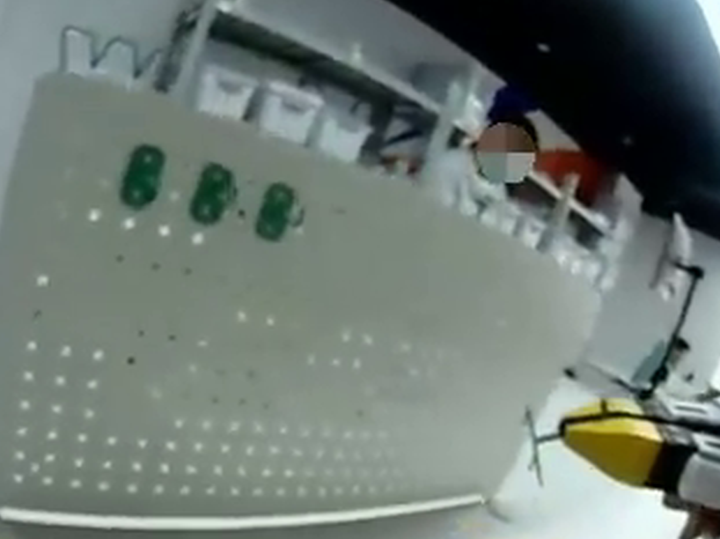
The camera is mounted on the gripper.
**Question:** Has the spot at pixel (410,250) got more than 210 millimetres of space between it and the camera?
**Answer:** yes

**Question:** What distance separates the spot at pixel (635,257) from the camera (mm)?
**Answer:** The depth is 4631 millimetres.

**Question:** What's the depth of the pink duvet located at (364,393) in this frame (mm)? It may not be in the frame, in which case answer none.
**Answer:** none

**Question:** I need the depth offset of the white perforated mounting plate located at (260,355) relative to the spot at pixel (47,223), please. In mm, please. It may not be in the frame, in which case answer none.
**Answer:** Something like 121 millimetres.

